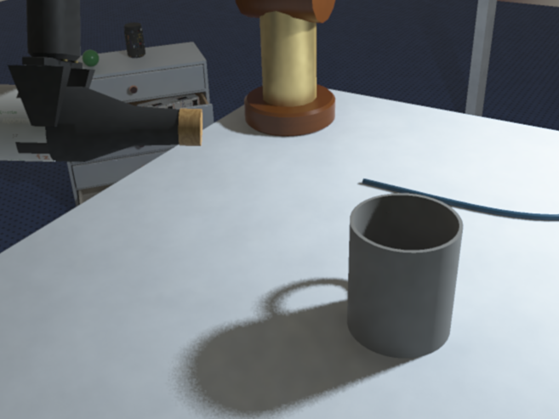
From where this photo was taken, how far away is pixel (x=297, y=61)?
~36.0 inches.
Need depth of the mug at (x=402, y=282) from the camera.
~20.7 inches.
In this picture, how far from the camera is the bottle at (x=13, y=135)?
~19.9 inches.
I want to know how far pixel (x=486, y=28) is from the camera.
~107.2 inches.
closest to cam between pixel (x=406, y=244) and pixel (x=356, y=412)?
Pixel (x=356, y=412).
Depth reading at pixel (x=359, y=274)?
~21.6 inches.
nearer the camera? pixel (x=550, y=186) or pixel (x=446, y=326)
Pixel (x=446, y=326).
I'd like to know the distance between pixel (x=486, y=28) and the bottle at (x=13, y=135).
~100.0 inches.
